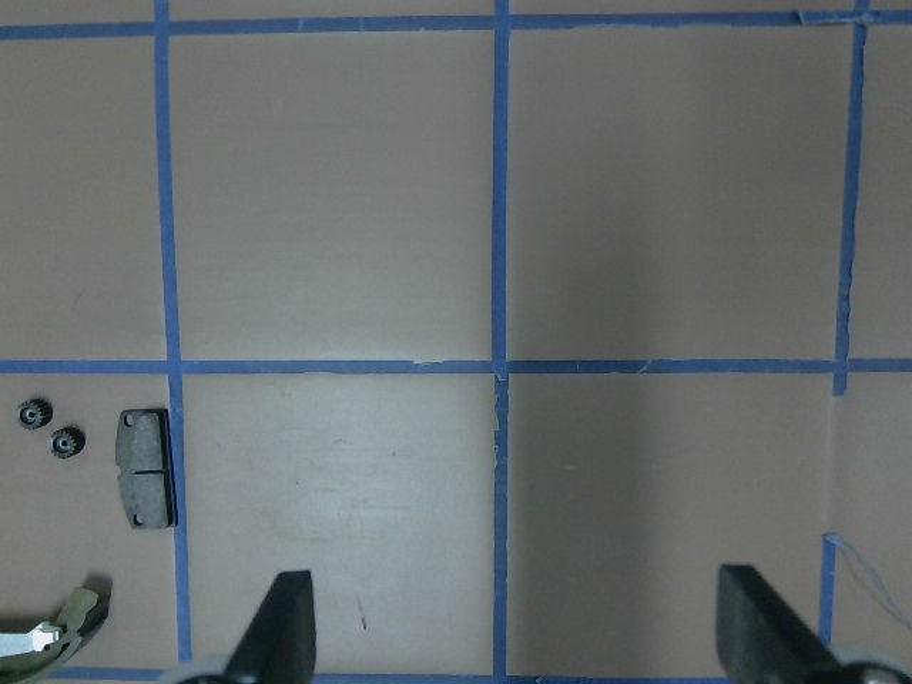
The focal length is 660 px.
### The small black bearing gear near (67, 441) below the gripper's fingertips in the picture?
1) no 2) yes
1)

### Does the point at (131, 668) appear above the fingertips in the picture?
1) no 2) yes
1)

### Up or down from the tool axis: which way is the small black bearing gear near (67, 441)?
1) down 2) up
1)

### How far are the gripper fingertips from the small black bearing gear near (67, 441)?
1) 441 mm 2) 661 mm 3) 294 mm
1)

